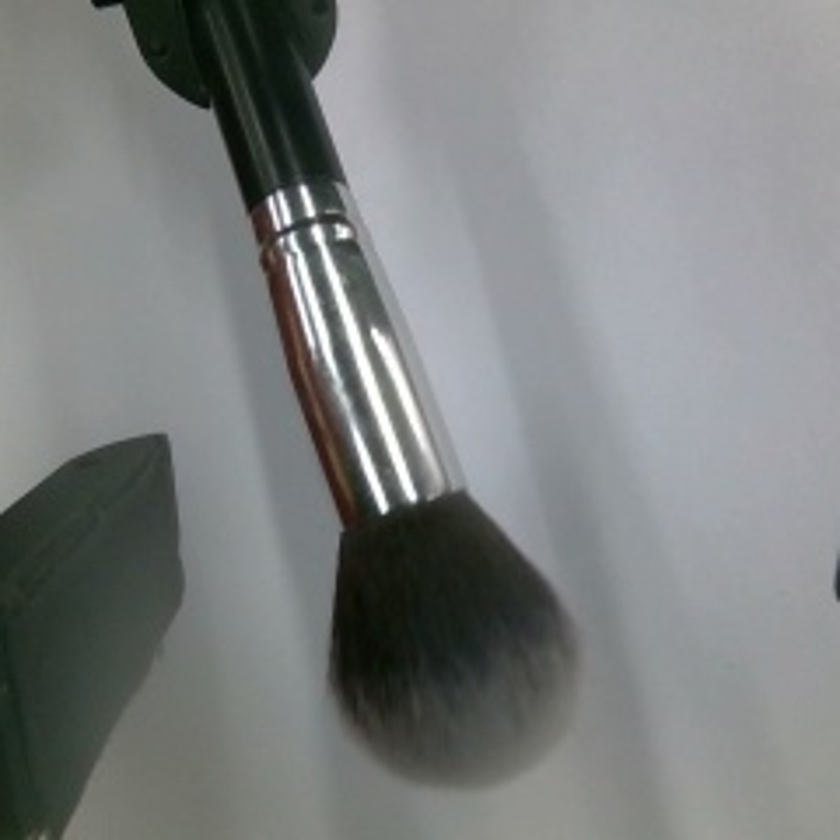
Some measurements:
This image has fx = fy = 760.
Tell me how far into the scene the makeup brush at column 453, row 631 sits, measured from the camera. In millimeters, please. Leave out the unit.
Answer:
95
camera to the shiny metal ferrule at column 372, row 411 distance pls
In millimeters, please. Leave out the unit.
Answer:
102
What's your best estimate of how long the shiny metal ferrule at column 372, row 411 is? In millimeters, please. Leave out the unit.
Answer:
48
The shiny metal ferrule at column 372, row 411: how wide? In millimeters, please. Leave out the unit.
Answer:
17
